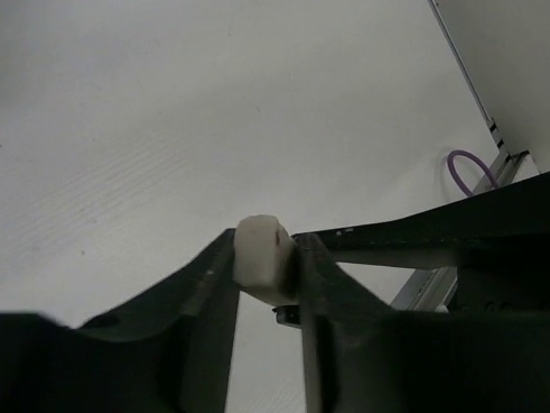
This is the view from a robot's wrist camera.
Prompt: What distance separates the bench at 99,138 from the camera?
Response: Maybe 277 mm.

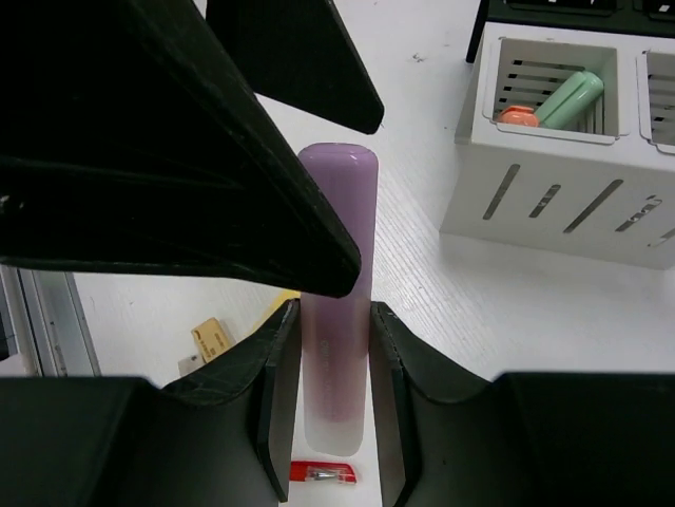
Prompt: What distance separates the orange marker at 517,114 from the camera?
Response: Maybe 257 mm.

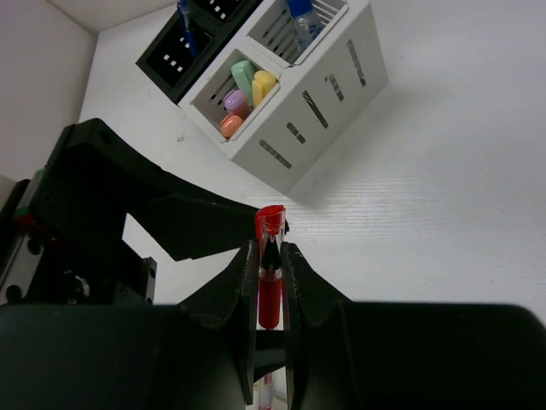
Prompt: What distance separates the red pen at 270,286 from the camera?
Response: Maybe 141 mm.

